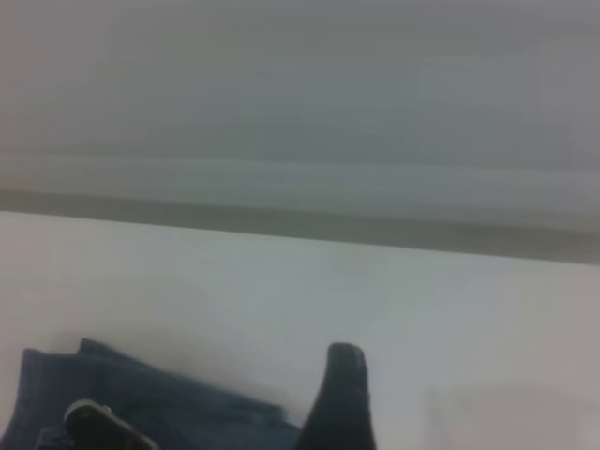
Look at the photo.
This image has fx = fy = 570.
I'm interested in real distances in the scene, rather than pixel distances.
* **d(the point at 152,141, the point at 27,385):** 0.28 m
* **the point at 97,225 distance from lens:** 0.66 m
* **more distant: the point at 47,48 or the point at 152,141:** the point at 152,141
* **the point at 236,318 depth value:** 0.59 m
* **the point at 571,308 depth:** 0.55 m
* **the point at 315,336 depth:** 0.57 m
